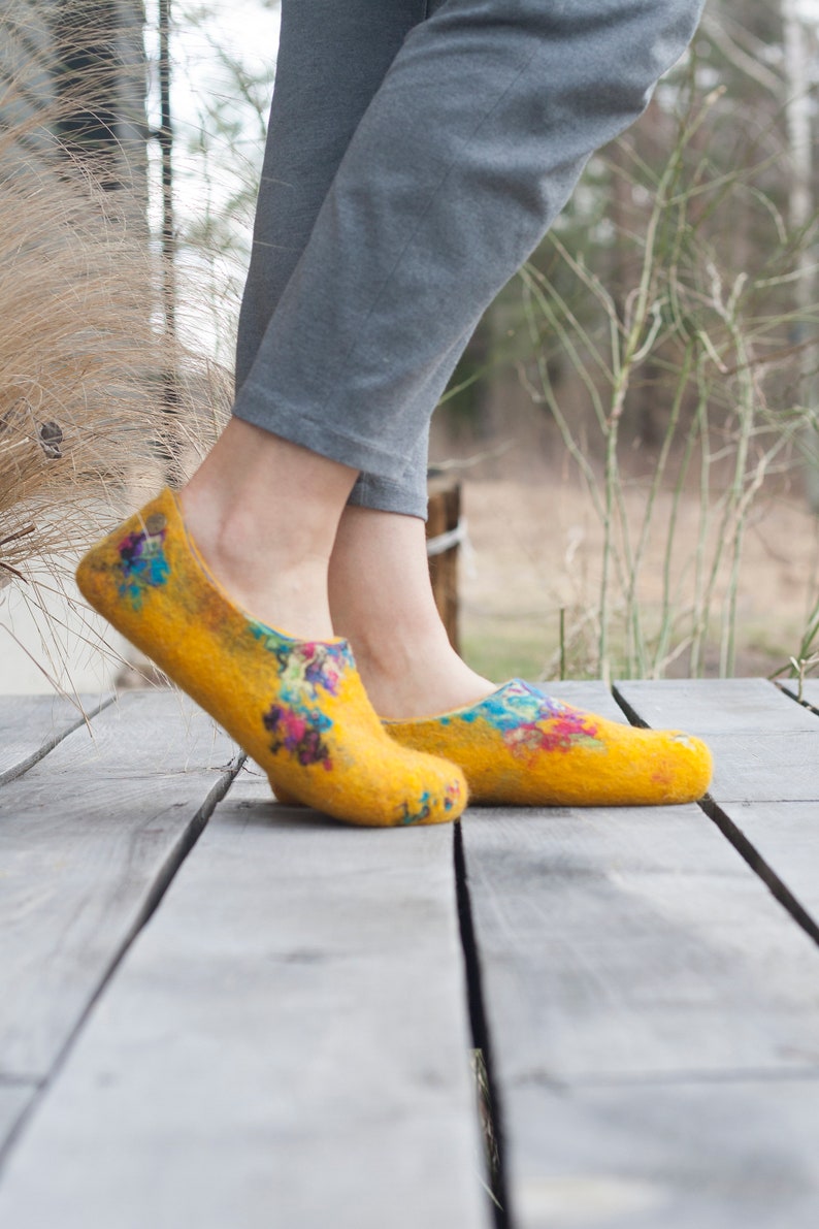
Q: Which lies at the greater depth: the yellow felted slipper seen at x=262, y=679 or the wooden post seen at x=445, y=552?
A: wooden post
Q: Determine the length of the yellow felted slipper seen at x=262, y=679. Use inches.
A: 9.8
